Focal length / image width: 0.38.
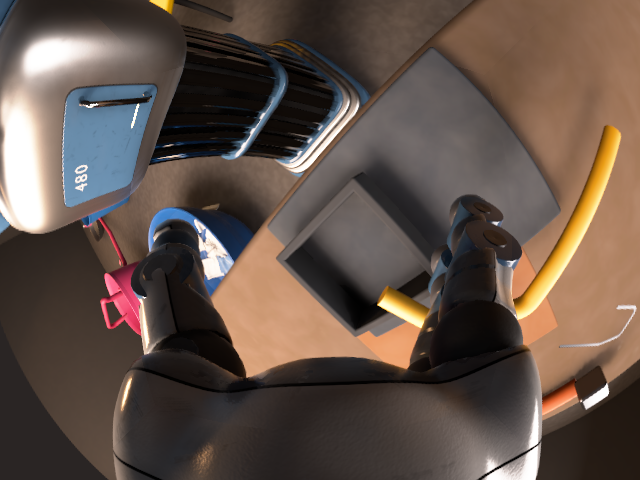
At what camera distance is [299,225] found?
0.796ft

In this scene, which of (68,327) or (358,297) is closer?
(358,297)

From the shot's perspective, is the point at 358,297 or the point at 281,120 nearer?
the point at 358,297

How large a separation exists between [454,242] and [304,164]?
88.2 centimetres

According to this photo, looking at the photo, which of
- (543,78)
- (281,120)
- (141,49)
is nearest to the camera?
(543,78)

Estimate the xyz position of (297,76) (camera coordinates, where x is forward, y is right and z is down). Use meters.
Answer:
(0.539, -0.059, -0.428)

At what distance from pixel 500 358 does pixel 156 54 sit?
36.5cm

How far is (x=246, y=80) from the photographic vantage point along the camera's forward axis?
0.401 m

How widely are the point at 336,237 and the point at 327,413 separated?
0.207 metres

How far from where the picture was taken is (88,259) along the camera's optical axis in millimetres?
3007

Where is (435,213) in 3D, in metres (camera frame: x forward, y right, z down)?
(0.188, 0.096, -0.022)

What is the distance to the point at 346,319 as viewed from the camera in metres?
0.226

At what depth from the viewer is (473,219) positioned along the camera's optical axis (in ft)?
0.263

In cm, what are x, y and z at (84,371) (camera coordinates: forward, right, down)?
(203.0, -352.1, 196.6)

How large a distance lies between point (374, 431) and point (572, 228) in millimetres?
179

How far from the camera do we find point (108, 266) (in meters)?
2.984

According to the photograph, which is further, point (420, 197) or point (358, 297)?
point (358, 297)

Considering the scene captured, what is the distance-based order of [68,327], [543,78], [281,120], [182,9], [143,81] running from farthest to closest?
[68,327] → [182,9] → [281,120] → [143,81] → [543,78]

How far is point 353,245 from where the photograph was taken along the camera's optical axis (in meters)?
0.229

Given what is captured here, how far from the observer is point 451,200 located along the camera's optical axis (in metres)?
0.178

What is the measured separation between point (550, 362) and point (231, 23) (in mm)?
1731

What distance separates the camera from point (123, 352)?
269.4 cm

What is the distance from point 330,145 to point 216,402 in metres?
0.217
